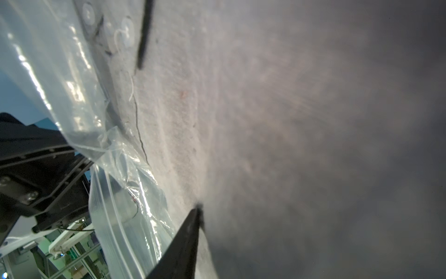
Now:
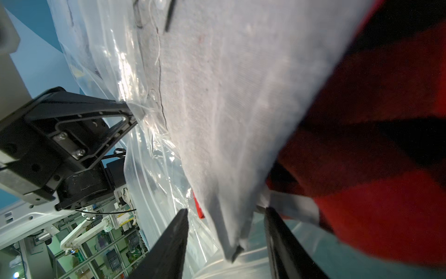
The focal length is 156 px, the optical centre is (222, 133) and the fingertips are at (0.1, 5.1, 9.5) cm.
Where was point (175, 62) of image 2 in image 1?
[152, 105]
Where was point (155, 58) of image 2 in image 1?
[129, 94]
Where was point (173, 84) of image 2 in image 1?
[152, 127]
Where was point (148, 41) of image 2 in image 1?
[118, 73]
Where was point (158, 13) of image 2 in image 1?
[126, 49]
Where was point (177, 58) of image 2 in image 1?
[155, 102]
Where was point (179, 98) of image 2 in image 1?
[160, 143]
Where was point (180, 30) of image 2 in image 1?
[156, 76]
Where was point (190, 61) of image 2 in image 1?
[171, 116]
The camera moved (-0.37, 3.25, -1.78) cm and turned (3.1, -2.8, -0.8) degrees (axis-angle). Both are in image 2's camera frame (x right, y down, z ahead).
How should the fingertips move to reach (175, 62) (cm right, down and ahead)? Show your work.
In image 1: (152, 105)
Lens distortion: small
Corrected for the turn = (152, 105) rotated by (-3.1, 2.8, 0.8) degrees = (162, 113)
Parallax in y = 113 - 62 = 51 px
Pixels from centre = 113 - 133 = -20 px
Depth = (focal length × move down - pixels from centre × move ahead) / parallax = (156 × 3.25 - (-20) × (-1.78)) / 51 = (507 - 35.6) / 51 = 471.4 / 51 = 9.2 cm
Right of the camera ≈ -2.8 cm
Down from the camera ≈ -3.9 cm
Offset = (right, down, depth) - fingertips = (-2.8, -3.9, 9.2) - (0.1, 5.1, 9.5) = (-2.9, -9.0, -0.3) cm
Between the fingers? no
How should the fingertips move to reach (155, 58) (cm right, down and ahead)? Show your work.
In image 1: (129, 94)
Lens distortion: small, but non-square pixels can throw off triangulation
Depth ≈ 12.2 cm
Right of the camera ≈ -5.2 cm
Down from the camera ≈ -5.4 cm
Offset = (right, down, depth) - fingertips = (-5.2, -5.4, 12.2) - (0.1, 5.1, 9.5) = (-5.3, -10.5, 2.7) cm
Between the fingers? no
